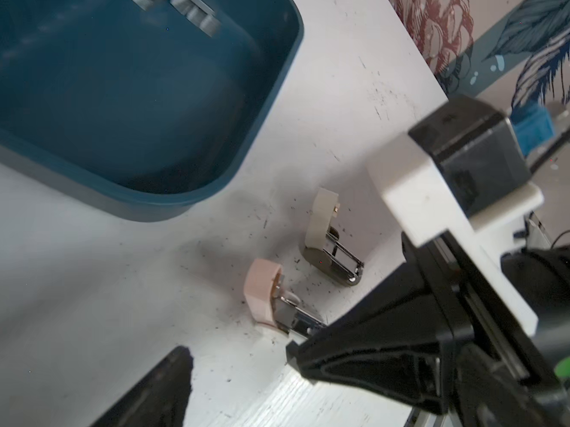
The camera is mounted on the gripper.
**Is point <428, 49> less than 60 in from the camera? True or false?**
True

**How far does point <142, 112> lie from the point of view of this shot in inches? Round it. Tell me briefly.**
9 in or so.

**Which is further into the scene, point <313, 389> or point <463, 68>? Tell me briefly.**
Probably point <463, 68>.

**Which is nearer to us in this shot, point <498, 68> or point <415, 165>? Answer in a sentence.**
The closer one is point <415, 165>.

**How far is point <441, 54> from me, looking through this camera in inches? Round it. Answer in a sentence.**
It's roughly 22 in from the lens.

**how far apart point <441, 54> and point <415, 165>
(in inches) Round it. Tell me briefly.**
Around 25 in, point to point.

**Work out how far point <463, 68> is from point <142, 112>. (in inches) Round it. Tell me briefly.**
Around 24 in.

